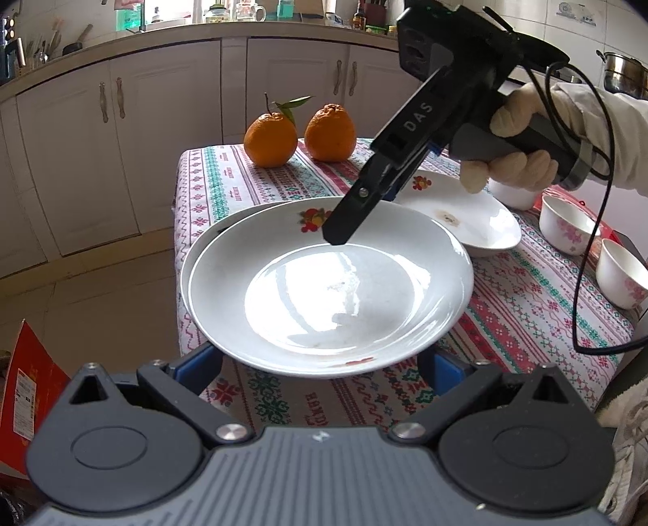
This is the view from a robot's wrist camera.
Tell me the distance between the camera and the spot at pixel (x=325, y=480). Answer in inches.
2 inches.
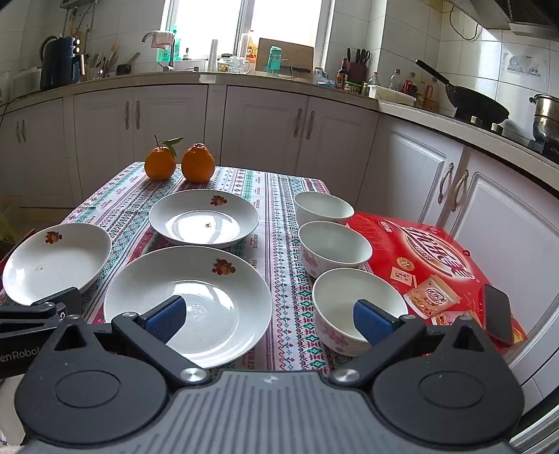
Tell me the distance between the camera and the spot at pixel (x=212, y=325). Answer in inches.
10 inches.
